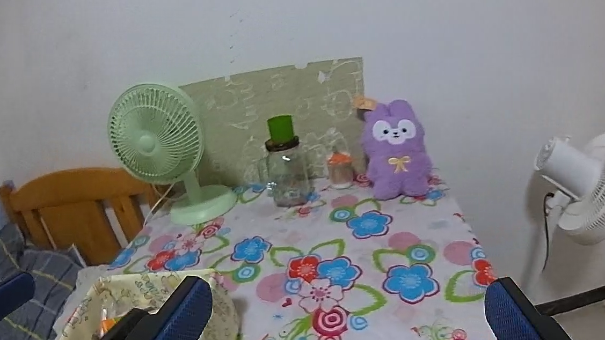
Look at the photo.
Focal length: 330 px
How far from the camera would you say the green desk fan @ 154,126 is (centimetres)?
About 53.8 centimetres.
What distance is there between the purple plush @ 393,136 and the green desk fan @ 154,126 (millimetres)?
Roughly 479 millimetres.
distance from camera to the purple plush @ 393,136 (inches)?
The camera is 26.9 inches from the purple plush @ 393,136.
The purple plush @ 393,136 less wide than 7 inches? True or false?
true
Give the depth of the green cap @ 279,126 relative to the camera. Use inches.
Depth: 25.5 inches.
